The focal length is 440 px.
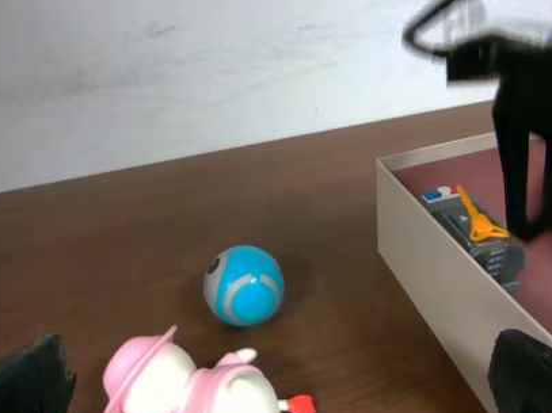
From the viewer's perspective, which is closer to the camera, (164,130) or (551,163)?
(551,163)

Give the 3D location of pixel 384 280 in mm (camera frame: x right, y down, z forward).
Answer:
(89, 61, 359)

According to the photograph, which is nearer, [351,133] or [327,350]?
[327,350]

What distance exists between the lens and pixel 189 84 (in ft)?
1.91

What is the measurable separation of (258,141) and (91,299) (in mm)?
332

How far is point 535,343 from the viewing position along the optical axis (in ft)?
0.27

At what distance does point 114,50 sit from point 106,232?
23.1 cm

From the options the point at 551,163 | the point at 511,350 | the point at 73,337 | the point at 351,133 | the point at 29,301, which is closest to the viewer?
the point at 511,350

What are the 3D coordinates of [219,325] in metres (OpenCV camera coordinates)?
(-0.044, 0.092, 0.343)

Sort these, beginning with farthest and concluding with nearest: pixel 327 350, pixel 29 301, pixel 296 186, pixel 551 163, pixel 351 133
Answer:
1. pixel 351 133
2. pixel 296 186
3. pixel 29 301
4. pixel 327 350
5. pixel 551 163

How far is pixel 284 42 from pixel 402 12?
6.35 inches

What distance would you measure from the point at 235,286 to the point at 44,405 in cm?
21.8

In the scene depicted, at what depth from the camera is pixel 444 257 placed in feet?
0.87

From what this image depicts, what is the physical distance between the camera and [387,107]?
638 millimetres

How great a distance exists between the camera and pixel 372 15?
1.865 feet

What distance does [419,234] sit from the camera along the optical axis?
29.3 centimetres

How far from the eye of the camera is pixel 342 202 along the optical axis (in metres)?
0.47

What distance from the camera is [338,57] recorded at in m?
0.59

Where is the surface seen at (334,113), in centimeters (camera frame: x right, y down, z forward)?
(8.4, -13.5, 63.1)

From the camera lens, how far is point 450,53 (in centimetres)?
26.6

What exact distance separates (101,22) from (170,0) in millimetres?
87

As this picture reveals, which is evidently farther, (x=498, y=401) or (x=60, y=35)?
(x=60, y=35)

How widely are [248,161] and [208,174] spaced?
57 mm
